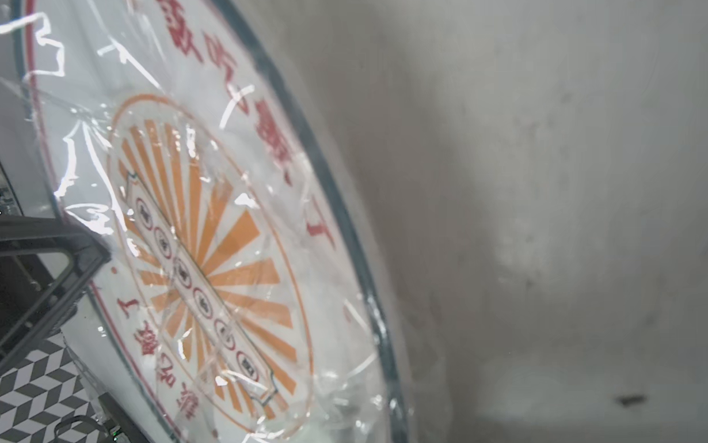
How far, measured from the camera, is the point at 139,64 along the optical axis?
0.093m

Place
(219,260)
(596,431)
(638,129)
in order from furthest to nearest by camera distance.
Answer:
(219,260), (596,431), (638,129)

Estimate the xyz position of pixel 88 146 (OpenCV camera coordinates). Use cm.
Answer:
(-9.9, -2.6, 13.7)

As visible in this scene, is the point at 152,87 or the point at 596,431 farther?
the point at 152,87

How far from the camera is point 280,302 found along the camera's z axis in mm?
95

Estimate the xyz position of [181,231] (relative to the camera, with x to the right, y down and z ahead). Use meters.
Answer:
(-0.054, 0.003, 0.116)

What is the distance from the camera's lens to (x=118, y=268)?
0.163 metres

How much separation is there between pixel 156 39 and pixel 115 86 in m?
0.038

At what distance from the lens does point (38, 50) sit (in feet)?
0.434

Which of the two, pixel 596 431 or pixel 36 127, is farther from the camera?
pixel 36 127

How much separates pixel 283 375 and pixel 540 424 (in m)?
0.063

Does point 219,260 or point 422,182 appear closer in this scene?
point 422,182

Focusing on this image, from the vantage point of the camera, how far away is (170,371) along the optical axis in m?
0.162

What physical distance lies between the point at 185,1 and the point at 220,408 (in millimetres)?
126

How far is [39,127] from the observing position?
0.157 m

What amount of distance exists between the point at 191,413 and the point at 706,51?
0.596 ft

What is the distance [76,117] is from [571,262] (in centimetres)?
15.9

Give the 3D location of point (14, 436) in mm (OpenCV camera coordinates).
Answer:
(-496, 293, 505)

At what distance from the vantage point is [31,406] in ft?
1.705

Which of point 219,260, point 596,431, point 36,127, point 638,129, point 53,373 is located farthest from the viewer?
point 53,373

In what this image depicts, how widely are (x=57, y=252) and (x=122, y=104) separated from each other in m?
0.097

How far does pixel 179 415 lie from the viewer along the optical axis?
0.548ft

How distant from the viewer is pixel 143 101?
0.329 feet
